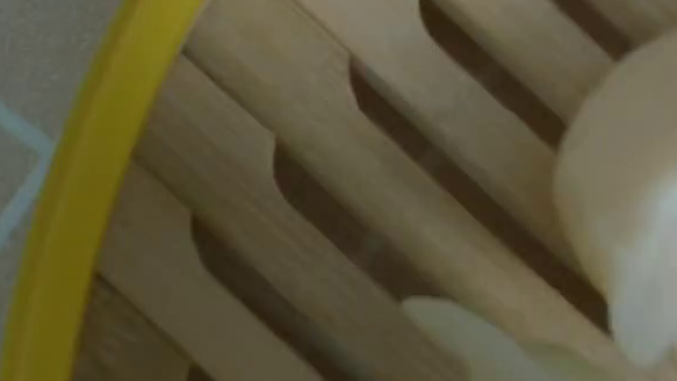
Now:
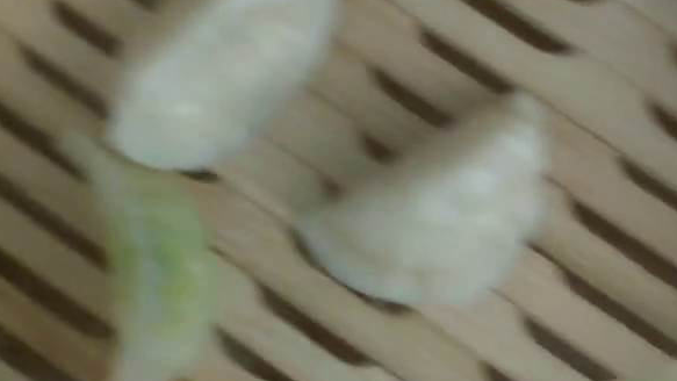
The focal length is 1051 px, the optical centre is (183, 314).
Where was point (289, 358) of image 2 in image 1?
out of view
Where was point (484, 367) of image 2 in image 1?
out of view
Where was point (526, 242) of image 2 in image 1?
out of view
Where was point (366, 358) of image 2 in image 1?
out of view
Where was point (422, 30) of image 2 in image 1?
out of view
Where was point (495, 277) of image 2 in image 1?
out of view
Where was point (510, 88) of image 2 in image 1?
out of view
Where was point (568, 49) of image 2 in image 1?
out of view
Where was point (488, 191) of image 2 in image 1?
out of view
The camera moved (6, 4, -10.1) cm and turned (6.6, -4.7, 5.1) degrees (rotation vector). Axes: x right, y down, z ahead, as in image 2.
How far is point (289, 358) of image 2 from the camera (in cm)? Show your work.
Match in image 1: out of view, so can't triangulate
Depth by eye ≈ 22.7 cm
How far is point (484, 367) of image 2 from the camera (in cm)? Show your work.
Match in image 1: out of view, so can't triangulate
Depth by eye ≈ 22.4 cm
